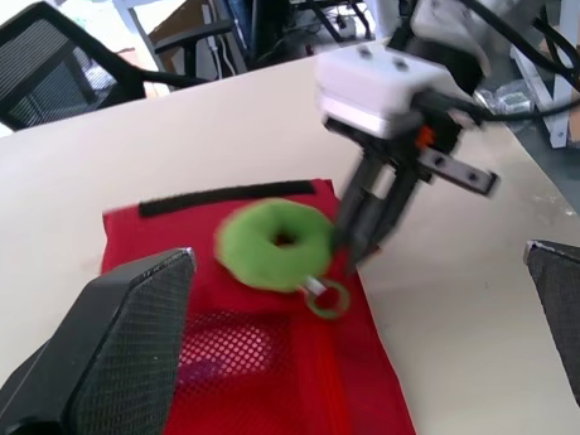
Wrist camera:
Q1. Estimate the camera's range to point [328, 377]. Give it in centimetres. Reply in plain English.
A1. Point [328, 377] is at a depth of 26.9 centimetres.

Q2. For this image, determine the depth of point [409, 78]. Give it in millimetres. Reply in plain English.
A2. Seen from the camera, point [409, 78] lies at a depth of 211 millimetres.

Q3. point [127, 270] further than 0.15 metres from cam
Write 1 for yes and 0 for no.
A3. 0

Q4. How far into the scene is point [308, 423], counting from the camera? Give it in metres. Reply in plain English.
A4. The camera sees point [308, 423] at a depth of 0.253 metres.

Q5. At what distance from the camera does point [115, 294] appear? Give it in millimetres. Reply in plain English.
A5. Relative to the camera, point [115, 294] sits at a depth of 74 millimetres.

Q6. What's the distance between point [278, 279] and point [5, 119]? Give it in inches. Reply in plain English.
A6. The real-world distance between point [278, 279] and point [5, 119] is approximately 33.5 inches.

